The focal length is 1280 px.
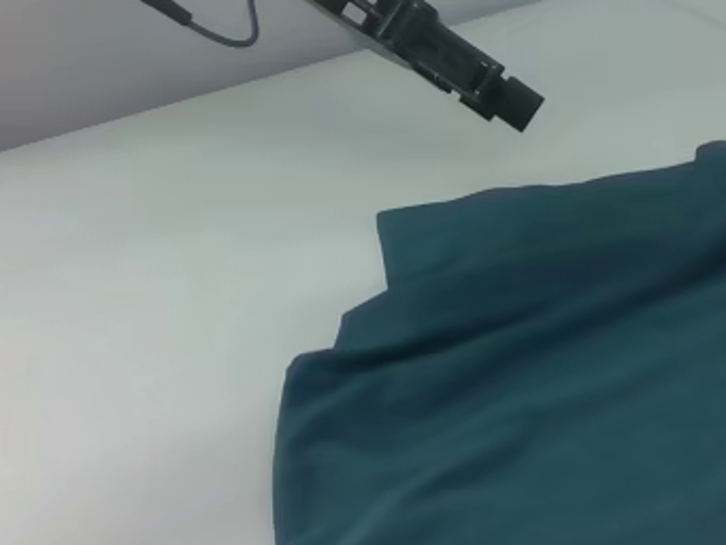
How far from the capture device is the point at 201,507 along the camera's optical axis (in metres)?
0.484

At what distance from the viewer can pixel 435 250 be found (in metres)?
0.617

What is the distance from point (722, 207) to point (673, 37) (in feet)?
0.815

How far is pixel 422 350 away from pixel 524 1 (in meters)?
0.471

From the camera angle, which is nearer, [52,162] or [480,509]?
[480,509]

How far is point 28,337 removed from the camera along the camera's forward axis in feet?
2.029

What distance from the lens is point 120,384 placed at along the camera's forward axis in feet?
1.862

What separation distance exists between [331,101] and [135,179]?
0.451ft

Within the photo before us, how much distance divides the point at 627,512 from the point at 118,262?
0.330m

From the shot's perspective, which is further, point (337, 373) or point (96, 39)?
point (96, 39)

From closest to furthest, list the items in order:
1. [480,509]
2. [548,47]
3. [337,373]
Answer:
[480,509]
[337,373]
[548,47]

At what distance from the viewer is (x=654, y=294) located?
541 mm

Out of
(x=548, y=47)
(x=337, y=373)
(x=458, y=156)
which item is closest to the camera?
(x=337, y=373)

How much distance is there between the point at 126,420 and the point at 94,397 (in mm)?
28

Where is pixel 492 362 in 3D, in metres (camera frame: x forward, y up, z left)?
(0.520, -0.036, -0.052)

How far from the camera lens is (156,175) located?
762 millimetres

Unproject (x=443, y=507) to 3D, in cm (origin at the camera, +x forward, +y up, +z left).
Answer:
(45.1, -8.1, -2.8)

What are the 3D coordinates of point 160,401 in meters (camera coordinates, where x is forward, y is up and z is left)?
(0.550, -0.054, 0.084)

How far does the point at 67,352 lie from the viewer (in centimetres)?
60.0

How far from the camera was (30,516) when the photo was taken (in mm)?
499

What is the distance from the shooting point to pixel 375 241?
64.1 centimetres

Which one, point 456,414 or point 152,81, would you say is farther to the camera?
point 152,81
